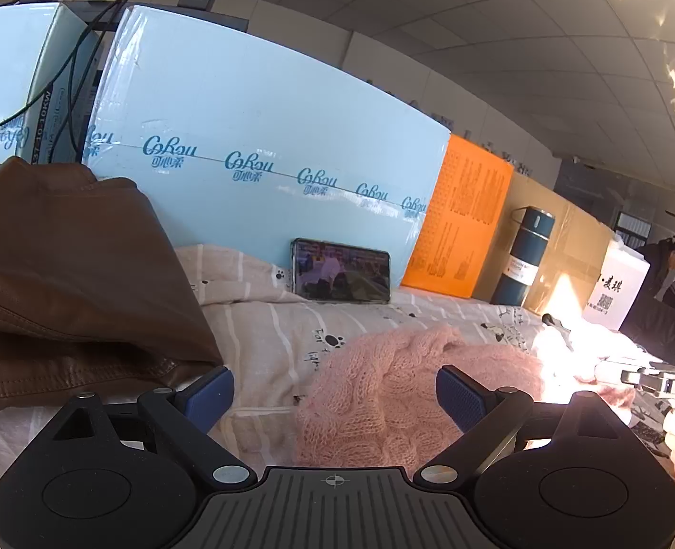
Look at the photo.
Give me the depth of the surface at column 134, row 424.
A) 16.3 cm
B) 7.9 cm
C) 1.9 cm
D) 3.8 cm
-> B
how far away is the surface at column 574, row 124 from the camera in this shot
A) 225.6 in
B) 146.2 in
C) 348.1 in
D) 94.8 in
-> B
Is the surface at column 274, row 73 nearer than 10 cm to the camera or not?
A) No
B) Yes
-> A
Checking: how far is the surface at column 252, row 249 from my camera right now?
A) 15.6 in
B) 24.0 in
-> A
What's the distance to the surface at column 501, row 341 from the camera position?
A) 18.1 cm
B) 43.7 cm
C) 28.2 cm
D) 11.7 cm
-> B
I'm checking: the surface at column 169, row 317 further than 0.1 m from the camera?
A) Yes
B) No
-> A
